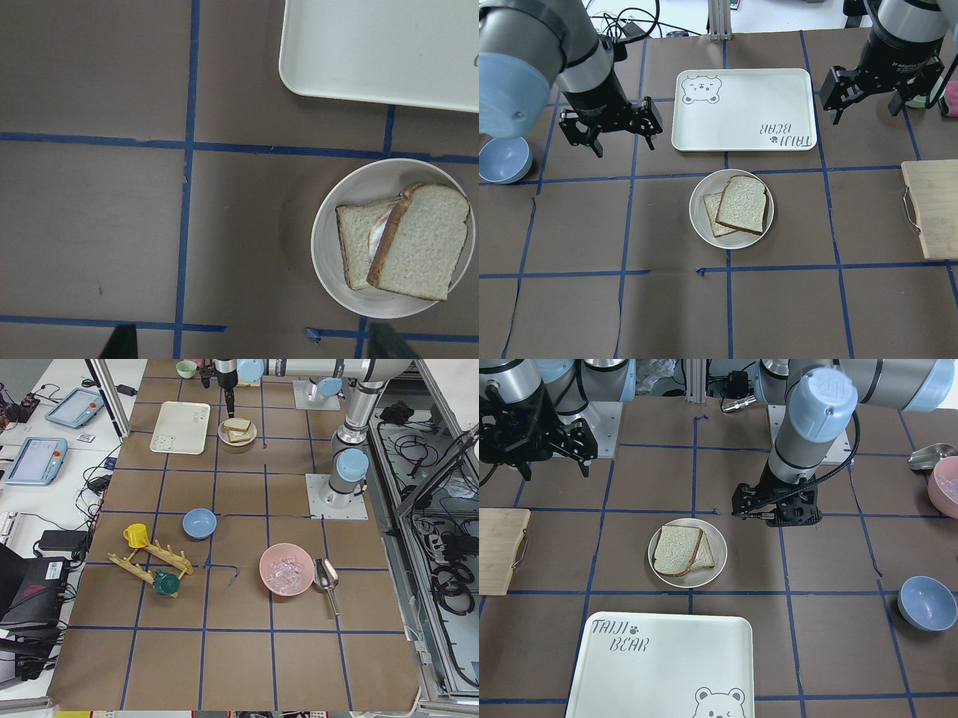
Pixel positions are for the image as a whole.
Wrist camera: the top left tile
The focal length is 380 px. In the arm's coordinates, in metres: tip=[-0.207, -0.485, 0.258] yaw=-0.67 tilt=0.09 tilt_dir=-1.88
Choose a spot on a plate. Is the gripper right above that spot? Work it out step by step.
Plate: at (328, 246)
Spot straight below the gripper: (223, 194)
Offset right in the image ≈ 0.129 m
Offset up in the image ≈ -0.068 m
Image right, in the arm's axes = (cos(yaw), sin(yaw)) = (cos(-0.67), sin(-0.67)) = (0.784, -0.621)
Image up, in the arm's axes = (-sin(yaw), cos(yaw)) = (0.621, 0.784)
Move = offset right × image right + offset up × image up = 0.129 × (0.784, -0.621) + (-0.068) × (0.621, 0.784) = (0.059, -0.133) m
New position = tip + move = (-0.207, -0.485) + (0.059, -0.133) = (-0.148, -0.618) m
Length of the move = √(0.059² + (-0.133)²) = 0.145 m
Lined up (within 0.02 m)? 0.145 ≥ 0.02, so no
